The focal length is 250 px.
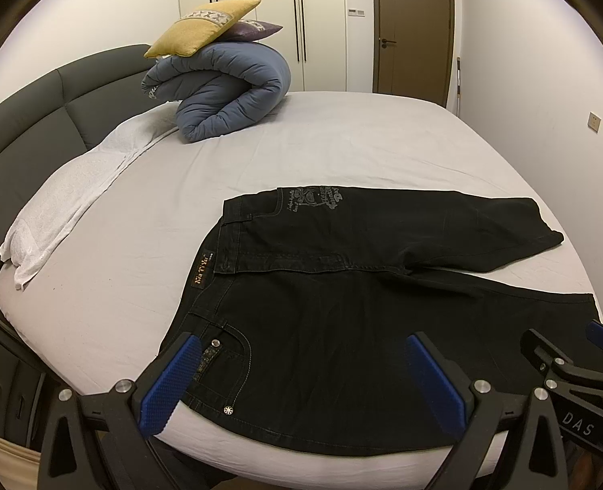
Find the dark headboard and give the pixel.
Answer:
(40, 103)

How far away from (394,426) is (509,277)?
0.309 meters

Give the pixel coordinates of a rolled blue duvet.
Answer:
(225,91)

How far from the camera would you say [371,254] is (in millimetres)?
348

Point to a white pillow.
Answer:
[68,200]

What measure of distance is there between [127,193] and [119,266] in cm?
33.5

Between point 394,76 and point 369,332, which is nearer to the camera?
point 369,332

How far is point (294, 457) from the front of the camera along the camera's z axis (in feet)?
0.572

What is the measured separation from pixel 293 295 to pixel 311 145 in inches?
20.23

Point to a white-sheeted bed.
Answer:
(342,152)

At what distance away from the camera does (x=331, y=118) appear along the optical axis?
2.939 ft

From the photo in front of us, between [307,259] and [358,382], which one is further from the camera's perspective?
[307,259]

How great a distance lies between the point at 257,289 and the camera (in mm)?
317

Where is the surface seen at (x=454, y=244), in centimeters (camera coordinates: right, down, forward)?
(24.7, -0.4, 35.1)

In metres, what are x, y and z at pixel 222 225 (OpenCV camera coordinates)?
(-0.132, -0.034, 0.405)

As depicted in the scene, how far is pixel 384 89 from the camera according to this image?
2.351 meters

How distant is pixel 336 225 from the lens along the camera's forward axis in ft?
1.284

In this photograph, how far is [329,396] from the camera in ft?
0.709

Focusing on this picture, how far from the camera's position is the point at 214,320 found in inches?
11.23

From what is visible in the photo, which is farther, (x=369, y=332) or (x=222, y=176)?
(x=222, y=176)

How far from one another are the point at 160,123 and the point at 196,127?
38.0cm

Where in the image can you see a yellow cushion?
[201,35]
